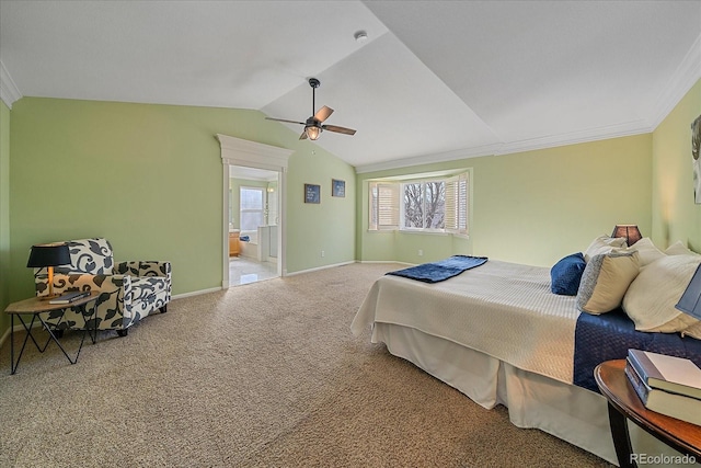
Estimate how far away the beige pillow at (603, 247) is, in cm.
242.8
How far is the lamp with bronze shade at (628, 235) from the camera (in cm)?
301.4
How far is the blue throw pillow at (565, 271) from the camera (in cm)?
194.7
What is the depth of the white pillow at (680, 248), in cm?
181.9
